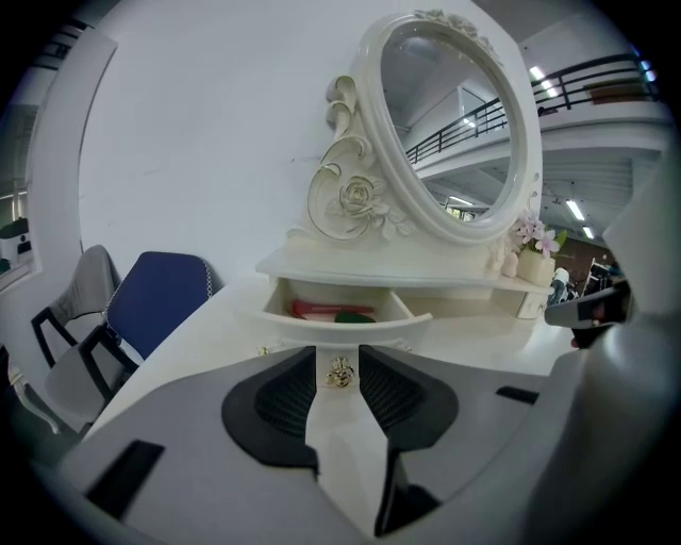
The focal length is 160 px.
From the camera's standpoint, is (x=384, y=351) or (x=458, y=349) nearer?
(x=384, y=351)

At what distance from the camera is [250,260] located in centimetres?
32.3

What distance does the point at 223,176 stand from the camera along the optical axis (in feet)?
0.86

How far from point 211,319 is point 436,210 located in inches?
16.61

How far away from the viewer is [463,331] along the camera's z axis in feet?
0.76

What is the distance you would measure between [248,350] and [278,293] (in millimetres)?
80

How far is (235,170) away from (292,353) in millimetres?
354

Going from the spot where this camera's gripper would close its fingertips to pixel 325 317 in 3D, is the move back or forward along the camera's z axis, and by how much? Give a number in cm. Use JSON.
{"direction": "forward", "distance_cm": 9.2}

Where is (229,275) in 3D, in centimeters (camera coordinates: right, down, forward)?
(-25.1, 1.2, 33.0)

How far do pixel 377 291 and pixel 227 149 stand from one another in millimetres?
388

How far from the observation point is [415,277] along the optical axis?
0.614 feet

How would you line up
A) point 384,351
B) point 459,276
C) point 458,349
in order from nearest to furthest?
point 384,351
point 458,349
point 459,276

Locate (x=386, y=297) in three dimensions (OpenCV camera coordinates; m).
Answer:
(0.061, 0.035, 0.197)

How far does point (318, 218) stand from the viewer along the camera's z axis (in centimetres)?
26.9

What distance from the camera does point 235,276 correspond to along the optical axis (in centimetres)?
33.2

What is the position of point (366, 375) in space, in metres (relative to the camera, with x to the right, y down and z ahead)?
(0.018, 0.065, 0.089)

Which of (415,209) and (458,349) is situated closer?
(458,349)

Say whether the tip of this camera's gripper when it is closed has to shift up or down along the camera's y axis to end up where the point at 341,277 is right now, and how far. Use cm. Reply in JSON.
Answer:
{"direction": "up", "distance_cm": 4.6}

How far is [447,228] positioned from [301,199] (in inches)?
11.59

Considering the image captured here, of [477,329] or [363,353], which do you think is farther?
[477,329]

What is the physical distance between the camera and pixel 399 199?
270 millimetres

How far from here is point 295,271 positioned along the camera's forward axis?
0.17m

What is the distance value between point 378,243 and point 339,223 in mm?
82

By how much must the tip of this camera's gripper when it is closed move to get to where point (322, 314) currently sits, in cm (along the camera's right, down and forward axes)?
(-2.8, 0.5, 9.6)

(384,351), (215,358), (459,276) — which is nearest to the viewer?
(384,351)

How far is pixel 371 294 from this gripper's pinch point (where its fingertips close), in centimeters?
10.1

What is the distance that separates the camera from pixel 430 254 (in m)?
0.31
